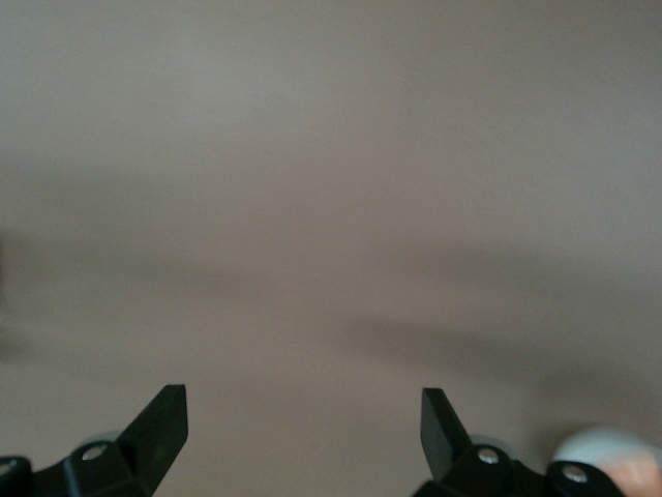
Q: Say whether point <473, 158> is located less than 10 centimetres from the camera that shot this. True or false?
A: False.
Q: the camera and point <389, 289> less than 80 centimetres apart? True or false?
A: True.
Q: Distance between point <478, 297> and point <389, 289> please
Use centimetres. A rough figure will do. Say it as you would aloud.
A: Eight centimetres.
Q: What distance is point <240, 359> from the camera at? Use centimetres. A rough figure will do. Say it as you would aloud.
A: Forty-one centimetres.
Q: What is the depth value of point <403, 360>? Use centimetres. A rough figure will do. Say it as you would aloud.
A: Thirty-nine centimetres.
Q: Find the real distance, not the image one, between point <403, 360> and point <276, 233>. Use centimetres. A rough figure will do. Say it as you would aloud.
A: Seventeen centimetres.
